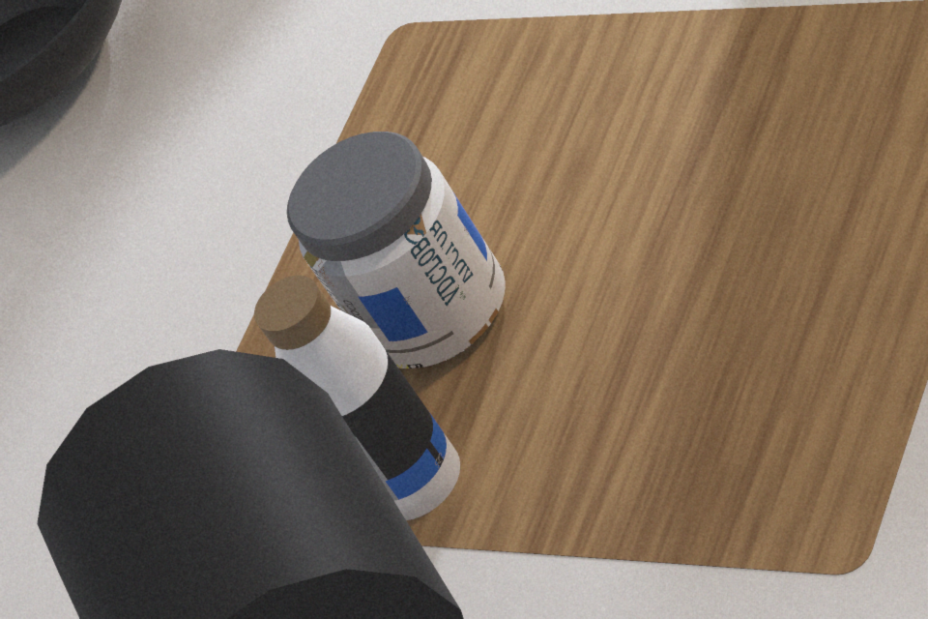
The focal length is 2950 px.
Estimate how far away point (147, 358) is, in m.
1.459
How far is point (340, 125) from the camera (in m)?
1.511
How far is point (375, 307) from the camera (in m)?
1.333
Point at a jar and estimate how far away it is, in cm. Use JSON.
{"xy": [395, 248], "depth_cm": 131.2}
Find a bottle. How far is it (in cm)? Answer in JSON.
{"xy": [362, 392], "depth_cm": 125.6}
